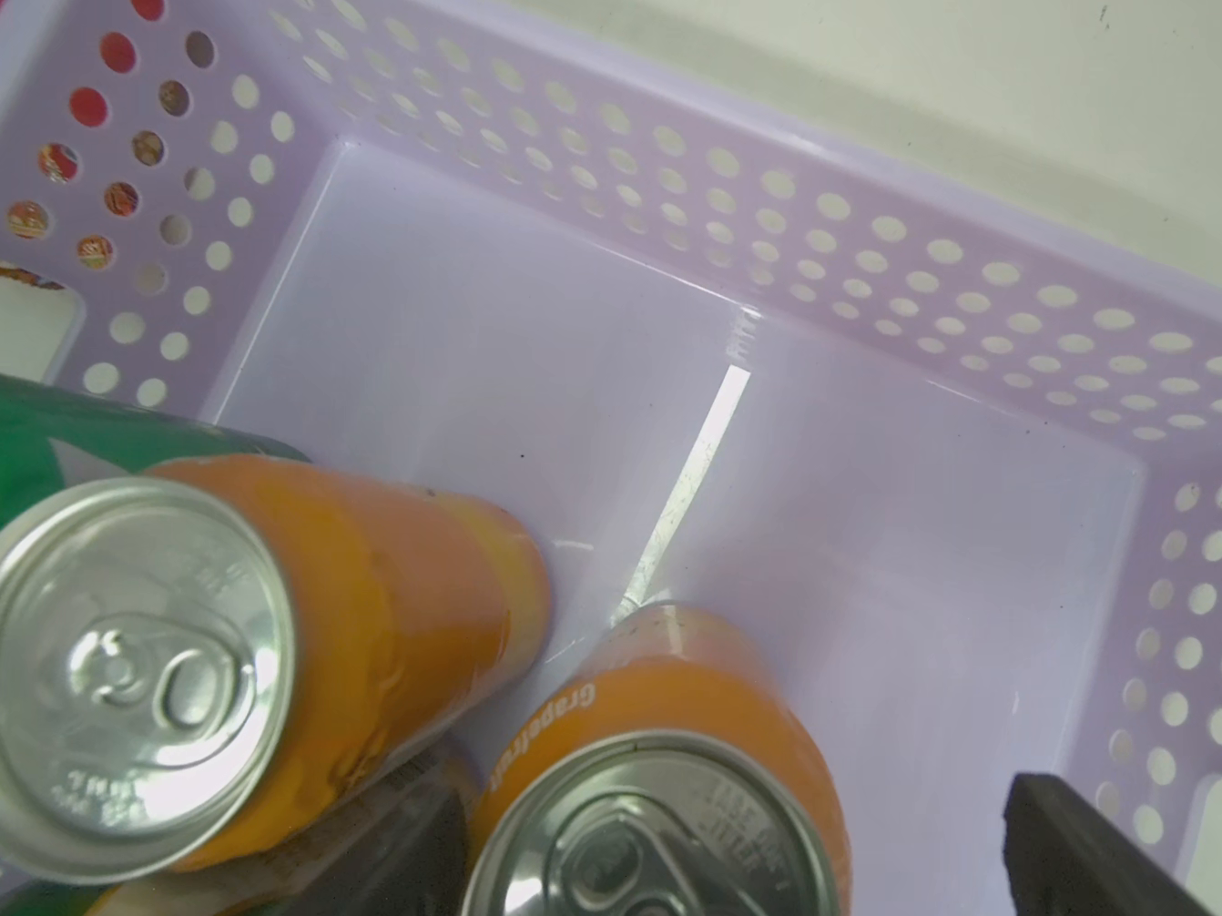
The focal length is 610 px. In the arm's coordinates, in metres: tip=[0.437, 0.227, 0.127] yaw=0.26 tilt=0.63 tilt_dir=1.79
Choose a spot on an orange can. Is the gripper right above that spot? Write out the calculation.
Orange can: at (661, 786)
Spot straight below the gripper: (699, 800)
Offset right in the picture ≈ -0.007 m
Offset up in the picture ≈ 0.003 m
Picture right, in the arm's axes = (cos(yaw), sin(yaw)) = (cos(0.26), sin(0.26)) = (0.966, 0.257)
Picture up, in the arm's axes = (-sin(yaw), cos(yaw)) = (-0.257, 0.966)
Move = offset right * picture right + offset up * picture up = -0.007 * (0.966, 0.257) + 0.003 * (-0.257, 0.966) = (-0.008, 0.001) m
New position = tip + move = (0.437, 0.227) + (-0.008, 0.001) = (0.429, 0.228) m
Distance to move = sqrt((-0.008)^2 + 0.001^2) = 0.008 m
Lined up (within 0.02 m)? 0.008 < 0.02, so yes
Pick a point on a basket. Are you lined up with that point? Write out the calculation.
Basket: at (1062, 509)
Spot straight below the gripper: (699, 800)
Offset right in the picture ≈ 0.130 m
Offset up in the picture ≈ 0.054 m
Picture right, in the arm's axes = (cos(yaw), sin(yaw)) = (cos(0.26), sin(0.26)) = (0.966, 0.257)
Picture up, in the arm's axes = (-sin(yaw), cos(yaw)) = (-0.257, 0.966)
Move = offset right * picture right + offset up * picture up = 0.130 * (0.966, 0.257) + 0.054 * (-0.257, 0.966) = (0.112, 0.086) m
New position = tip + move = (0.437, 0.227) + (0.112, 0.086) = (0.549, 0.313) m
Distance to move = sqrt(0.112^2 + 0.086^2) = 0.141 m
Lined up (within 0.02 m)? 0.141 >= 0.02, so no
